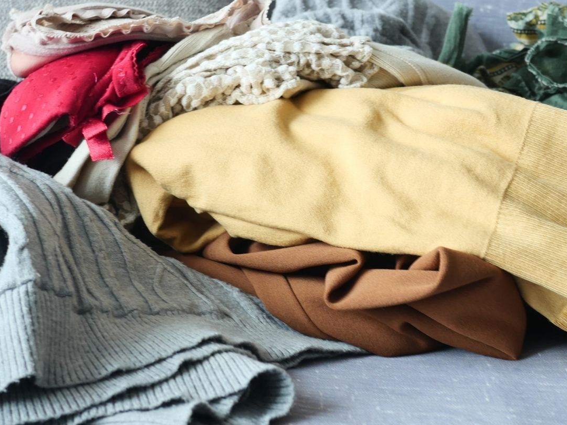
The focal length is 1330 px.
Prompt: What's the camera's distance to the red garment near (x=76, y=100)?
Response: 1.169 m

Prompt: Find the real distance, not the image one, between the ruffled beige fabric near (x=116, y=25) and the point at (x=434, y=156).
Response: 0.334 m

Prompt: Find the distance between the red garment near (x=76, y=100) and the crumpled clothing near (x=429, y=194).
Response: 0.328 m

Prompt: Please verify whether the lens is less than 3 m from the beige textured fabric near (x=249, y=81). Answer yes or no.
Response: yes

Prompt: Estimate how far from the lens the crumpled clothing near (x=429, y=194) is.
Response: 1.071 m

